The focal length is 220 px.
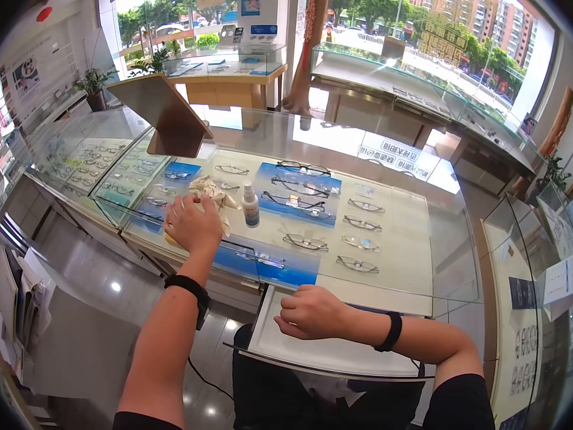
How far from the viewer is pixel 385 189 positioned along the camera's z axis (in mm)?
825

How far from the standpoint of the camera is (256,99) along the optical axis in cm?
180.6

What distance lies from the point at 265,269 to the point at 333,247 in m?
0.219

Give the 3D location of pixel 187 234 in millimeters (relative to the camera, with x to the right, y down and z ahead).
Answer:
(-192, 37, 394)

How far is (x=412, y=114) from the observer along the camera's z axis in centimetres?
161.4

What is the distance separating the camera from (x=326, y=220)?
2.293 feet

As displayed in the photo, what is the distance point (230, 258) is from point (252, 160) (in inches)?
16.76

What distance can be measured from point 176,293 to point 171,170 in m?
0.685

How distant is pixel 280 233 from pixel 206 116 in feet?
10.511

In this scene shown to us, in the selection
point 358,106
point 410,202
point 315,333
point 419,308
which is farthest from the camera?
point 358,106

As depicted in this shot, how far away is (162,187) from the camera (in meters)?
0.750

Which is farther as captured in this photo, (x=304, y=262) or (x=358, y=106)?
(x=358, y=106)

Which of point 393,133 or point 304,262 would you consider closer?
point 304,262

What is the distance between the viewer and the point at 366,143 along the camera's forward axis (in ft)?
8.929

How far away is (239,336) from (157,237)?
449 millimetres

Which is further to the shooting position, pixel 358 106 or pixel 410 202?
pixel 358 106

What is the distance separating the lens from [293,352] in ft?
1.667

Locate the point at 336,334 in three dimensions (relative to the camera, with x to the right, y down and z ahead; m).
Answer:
(0.081, 0.194, 0.313)

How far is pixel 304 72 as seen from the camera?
1.780 meters

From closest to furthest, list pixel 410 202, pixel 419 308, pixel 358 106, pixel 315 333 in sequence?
pixel 315 333 < pixel 419 308 < pixel 410 202 < pixel 358 106

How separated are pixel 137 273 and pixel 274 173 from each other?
121.1 cm

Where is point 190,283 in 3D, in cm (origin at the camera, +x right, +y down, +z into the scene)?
(-15.2, 10.7, 31.3)

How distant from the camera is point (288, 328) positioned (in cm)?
33.0
